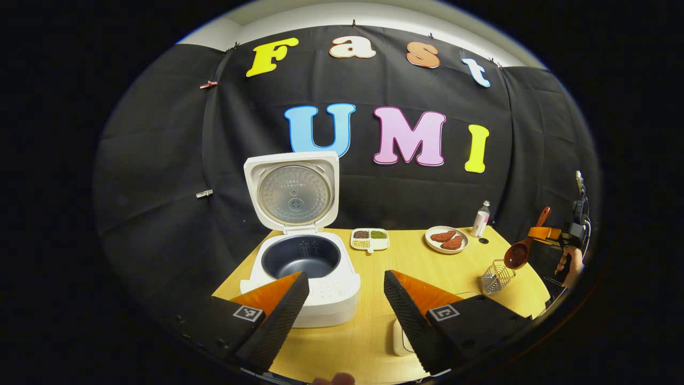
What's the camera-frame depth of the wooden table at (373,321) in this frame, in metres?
0.31 metres
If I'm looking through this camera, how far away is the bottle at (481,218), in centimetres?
57 centimetres
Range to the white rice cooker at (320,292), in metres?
0.25 metres
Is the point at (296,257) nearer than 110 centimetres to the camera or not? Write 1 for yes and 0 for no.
1
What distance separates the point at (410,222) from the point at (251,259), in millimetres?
769 millimetres
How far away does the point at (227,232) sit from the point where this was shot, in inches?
32 inches
